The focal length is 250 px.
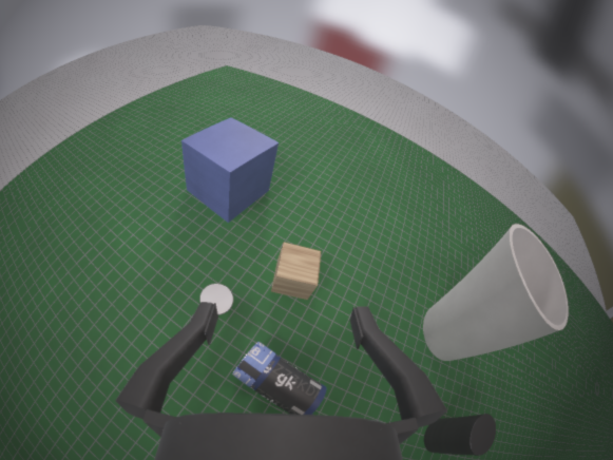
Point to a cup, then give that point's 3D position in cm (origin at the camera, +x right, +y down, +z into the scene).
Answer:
(499, 301), at (11.4, 4.1, 11.4)

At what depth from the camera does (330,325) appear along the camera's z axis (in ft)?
0.567

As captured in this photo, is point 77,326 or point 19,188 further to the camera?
point 19,188

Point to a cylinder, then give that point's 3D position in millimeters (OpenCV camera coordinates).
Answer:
(461,435), at (103, 130, 102)

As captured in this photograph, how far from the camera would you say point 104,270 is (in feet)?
0.477

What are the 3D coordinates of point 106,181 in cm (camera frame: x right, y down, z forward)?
(-19.9, -4.8, 19.2)

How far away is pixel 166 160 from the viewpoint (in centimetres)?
22.9

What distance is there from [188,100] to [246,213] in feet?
0.794

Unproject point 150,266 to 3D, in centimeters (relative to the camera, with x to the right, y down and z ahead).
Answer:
(-11.5, 2.8, 16.0)

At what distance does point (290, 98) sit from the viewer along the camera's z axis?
0.385 metres

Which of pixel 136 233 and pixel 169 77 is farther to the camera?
pixel 169 77

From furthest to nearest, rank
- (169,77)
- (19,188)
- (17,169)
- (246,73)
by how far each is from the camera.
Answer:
(169,77)
(17,169)
(246,73)
(19,188)

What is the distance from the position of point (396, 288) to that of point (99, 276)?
0.242 m

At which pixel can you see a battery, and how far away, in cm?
(280, 381), 11.8 cm

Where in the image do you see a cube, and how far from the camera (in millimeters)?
(297, 271), 162 millimeters

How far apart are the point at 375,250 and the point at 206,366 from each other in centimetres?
17.0

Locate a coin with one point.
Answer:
(218,296)

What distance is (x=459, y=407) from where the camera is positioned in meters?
0.149

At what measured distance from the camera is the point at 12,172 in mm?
766

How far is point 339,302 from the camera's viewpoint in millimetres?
186

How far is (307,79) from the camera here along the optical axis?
92.88 inches

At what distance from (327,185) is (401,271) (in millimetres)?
117
